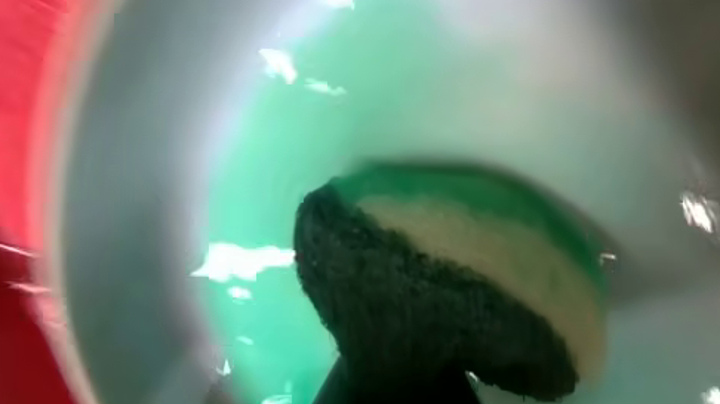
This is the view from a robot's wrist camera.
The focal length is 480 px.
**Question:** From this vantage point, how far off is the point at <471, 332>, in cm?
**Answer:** 7.6 centimetres

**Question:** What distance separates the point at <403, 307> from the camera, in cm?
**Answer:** 7.4 centimetres

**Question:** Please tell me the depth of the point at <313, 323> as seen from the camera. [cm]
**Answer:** 9.1 centimetres

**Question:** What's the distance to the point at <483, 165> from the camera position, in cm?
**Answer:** 7.3 centimetres

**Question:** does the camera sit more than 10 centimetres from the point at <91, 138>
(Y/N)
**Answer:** N

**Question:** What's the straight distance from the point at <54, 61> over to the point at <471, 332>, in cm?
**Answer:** 7.7 centimetres

